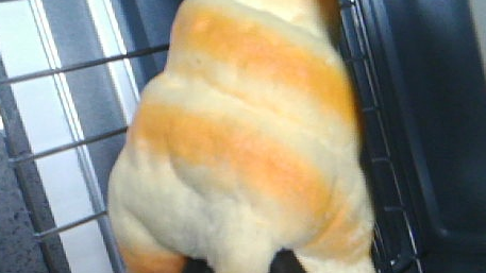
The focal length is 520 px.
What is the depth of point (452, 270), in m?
0.31
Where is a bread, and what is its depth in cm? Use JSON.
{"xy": [237, 170], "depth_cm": 10.6}
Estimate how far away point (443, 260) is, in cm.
31.9
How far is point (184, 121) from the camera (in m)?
0.11
